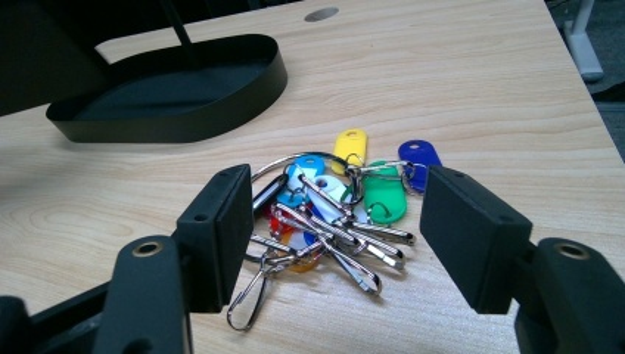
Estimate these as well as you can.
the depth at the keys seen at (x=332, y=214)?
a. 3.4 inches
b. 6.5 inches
b

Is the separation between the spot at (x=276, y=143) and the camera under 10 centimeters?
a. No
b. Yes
a

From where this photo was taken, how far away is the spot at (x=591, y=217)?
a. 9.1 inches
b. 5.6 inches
b

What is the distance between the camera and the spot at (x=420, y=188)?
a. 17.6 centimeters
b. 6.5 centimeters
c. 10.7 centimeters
a

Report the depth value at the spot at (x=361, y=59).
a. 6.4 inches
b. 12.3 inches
b

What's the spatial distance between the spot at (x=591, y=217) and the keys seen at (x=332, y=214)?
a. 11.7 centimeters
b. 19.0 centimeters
a

